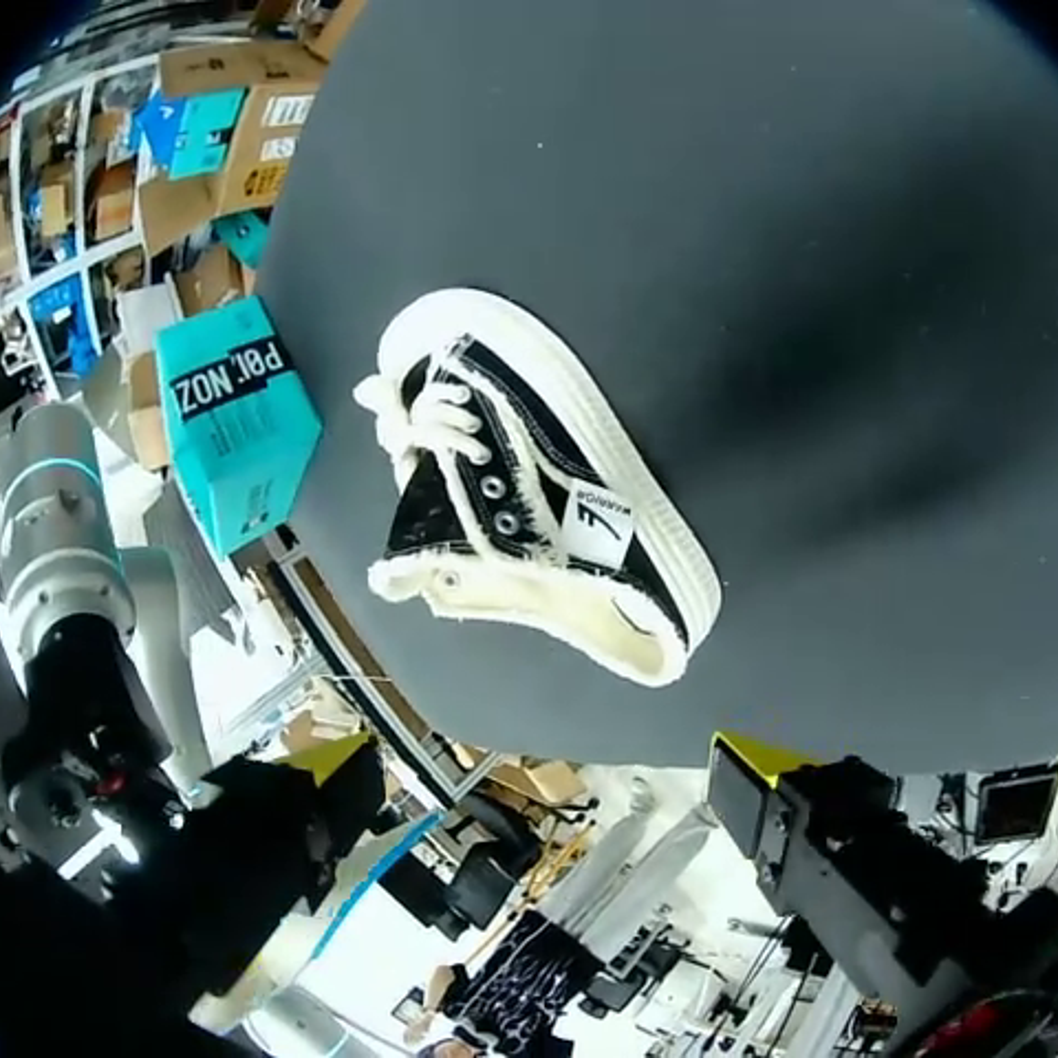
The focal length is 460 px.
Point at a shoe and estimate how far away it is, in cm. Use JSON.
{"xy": [536, 523], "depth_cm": 19.9}
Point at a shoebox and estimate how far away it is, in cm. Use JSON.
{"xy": [241, 419], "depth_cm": 40.1}
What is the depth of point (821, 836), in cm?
5.3
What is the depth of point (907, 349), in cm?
12.0
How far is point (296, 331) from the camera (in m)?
0.405
